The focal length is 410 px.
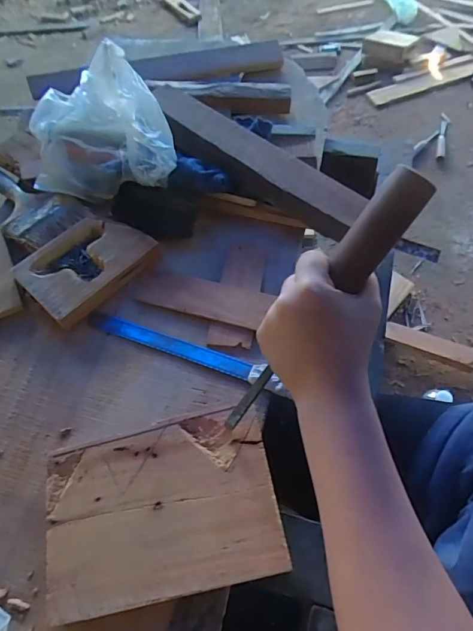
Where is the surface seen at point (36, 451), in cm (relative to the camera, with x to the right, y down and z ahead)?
(-19.2, 13.0, 39.3)

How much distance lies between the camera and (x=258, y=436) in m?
0.37

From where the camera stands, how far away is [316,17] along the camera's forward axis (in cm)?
238.5

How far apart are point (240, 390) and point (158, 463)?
10.1 centimetres

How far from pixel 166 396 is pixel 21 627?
20.9 centimetres

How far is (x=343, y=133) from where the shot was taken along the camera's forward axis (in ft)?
5.68

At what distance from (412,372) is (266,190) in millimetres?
829

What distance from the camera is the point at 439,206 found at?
1445mm

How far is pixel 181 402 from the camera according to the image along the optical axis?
0.41 meters

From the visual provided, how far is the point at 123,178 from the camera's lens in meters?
0.55

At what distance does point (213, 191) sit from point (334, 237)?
160mm

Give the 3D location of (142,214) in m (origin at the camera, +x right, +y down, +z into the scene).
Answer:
(-0.117, -0.126, 0.511)

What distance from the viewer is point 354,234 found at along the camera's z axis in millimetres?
293

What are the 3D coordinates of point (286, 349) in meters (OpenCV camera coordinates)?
(0.036, 0.024, 0.292)

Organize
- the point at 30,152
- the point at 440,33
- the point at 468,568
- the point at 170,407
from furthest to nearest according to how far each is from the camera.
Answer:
the point at 440,33
the point at 30,152
the point at 170,407
the point at 468,568

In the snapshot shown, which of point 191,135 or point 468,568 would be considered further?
point 191,135

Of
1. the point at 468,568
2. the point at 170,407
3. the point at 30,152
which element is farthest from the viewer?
the point at 30,152

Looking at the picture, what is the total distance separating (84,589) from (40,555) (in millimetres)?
58

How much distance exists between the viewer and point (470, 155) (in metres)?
1.60

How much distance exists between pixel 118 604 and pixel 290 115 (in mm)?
637

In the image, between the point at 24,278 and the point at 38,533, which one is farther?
the point at 24,278

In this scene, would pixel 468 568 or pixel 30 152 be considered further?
pixel 30 152

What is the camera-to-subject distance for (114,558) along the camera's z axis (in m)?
0.33
